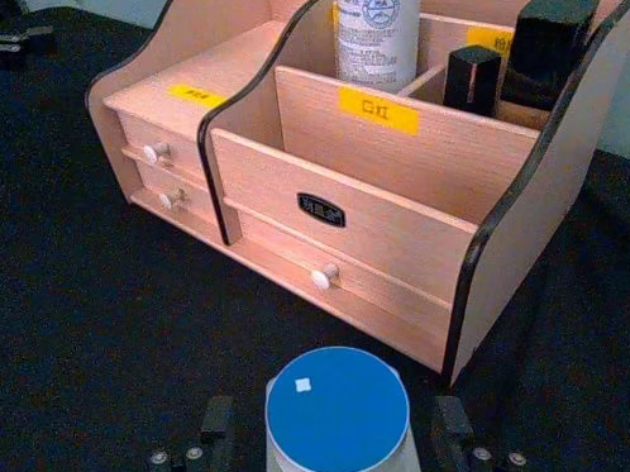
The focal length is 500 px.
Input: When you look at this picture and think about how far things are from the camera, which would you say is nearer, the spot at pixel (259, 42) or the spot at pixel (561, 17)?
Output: The spot at pixel (561, 17).
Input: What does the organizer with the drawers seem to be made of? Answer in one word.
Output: Wood
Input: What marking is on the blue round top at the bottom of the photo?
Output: It has a small white four-sided mark on it.
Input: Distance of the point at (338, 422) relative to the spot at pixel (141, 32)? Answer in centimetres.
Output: Roughly 67.4 cm.
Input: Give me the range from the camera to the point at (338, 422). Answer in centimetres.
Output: Roughly 17.9 cm.
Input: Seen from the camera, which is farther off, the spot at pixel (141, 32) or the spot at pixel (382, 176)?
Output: The spot at pixel (141, 32).
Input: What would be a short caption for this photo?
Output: Desktop organizer with small drawers
